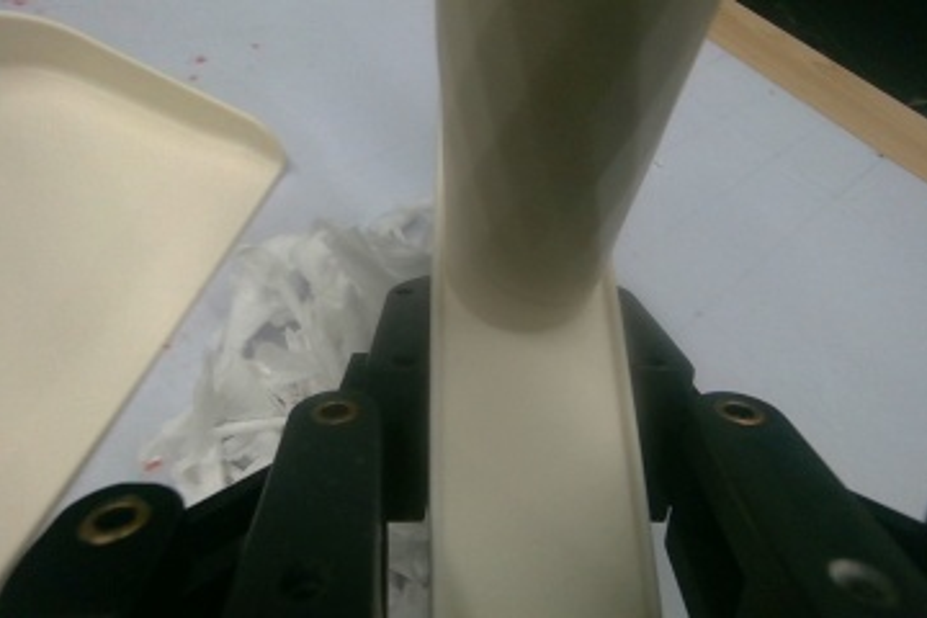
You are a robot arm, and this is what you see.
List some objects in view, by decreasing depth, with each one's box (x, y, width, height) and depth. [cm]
- crumpled white plastic bag: [142, 206, 291, 412]; 17.0 cm
- cream plastic tray: [430, 263, 232, 355]; 8.6 cm

